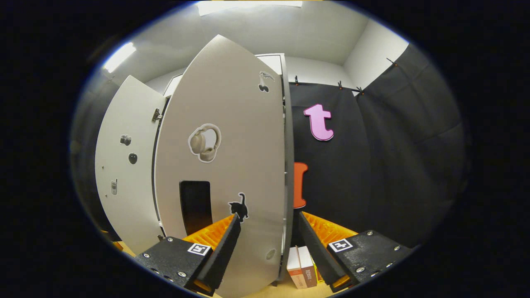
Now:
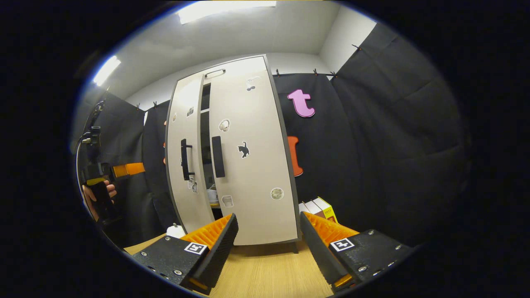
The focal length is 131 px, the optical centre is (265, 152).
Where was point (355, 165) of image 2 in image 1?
[365, 203]
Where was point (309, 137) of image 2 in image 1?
[322, 165]
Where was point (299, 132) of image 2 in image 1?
[311, 159]
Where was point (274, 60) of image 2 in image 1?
[294, 66]
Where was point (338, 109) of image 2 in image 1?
[360, 135]
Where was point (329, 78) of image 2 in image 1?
[355, 94]
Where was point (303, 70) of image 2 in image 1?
[326, 81]
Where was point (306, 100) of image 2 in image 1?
[325, 119]
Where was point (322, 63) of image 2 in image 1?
[347, 76]
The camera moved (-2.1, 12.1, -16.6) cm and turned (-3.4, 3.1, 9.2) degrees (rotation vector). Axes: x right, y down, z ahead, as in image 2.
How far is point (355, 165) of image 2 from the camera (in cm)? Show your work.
Match in image 1: (365, 203)
Lens distortion: too large to triangulate
Depth ~ 84.8 cm
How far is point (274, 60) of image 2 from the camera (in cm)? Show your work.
Match in image 1: (294, 66)
Lens distortion: too large to triangulate
Depth ~ 145.4 cm
